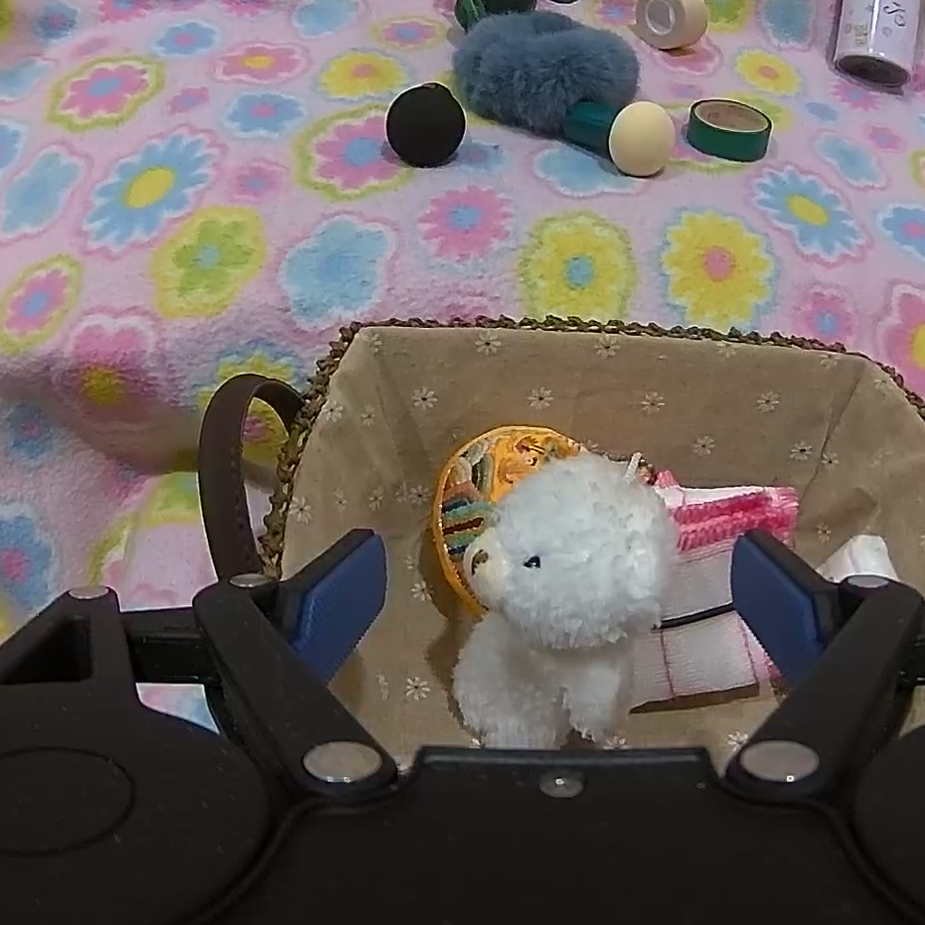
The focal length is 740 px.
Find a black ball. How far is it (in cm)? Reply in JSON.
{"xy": [425, 123], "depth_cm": 33.4}
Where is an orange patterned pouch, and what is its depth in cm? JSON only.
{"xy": [473, 489], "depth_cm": 26.4}
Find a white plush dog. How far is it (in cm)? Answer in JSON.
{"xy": [586, 568], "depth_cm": 18.7}
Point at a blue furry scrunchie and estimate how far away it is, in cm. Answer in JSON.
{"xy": [547, 67], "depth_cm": 36.1}
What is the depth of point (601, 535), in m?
0.191
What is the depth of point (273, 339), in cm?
28.1
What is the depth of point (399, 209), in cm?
31.9
